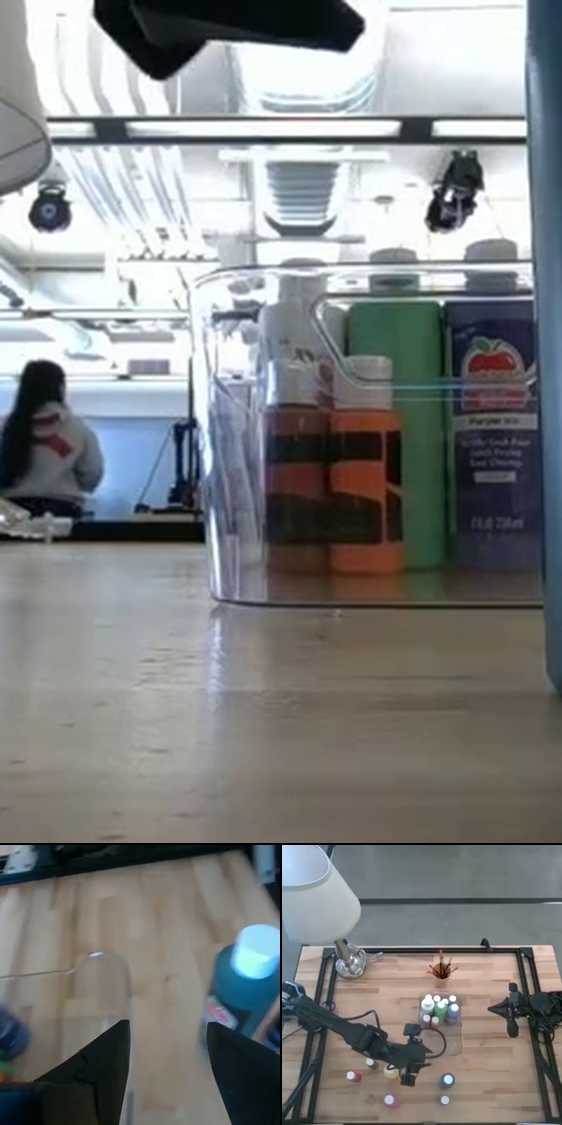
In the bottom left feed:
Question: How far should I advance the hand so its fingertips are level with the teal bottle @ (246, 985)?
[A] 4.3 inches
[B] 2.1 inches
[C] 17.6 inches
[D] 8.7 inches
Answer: [B] 2.1 inches

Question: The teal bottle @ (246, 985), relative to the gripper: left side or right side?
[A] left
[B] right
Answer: [B] right

